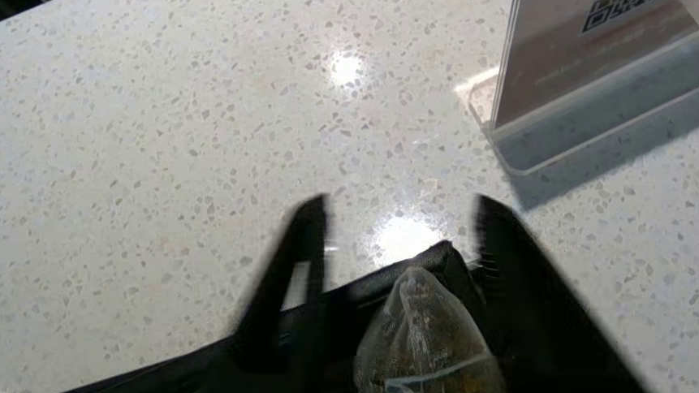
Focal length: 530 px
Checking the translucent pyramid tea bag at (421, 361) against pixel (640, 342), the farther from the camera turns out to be pixel (640, 342).
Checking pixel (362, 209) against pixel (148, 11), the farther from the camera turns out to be pixel (148, 11).
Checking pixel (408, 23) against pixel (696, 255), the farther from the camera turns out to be pixel (408, 23).
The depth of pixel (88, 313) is 23.6 centimeters.
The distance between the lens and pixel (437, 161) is 23.0 centimeters.
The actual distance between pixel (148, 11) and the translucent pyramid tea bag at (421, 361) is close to 24.9 centimeters.
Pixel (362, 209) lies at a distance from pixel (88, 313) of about 13.2 centimeters.
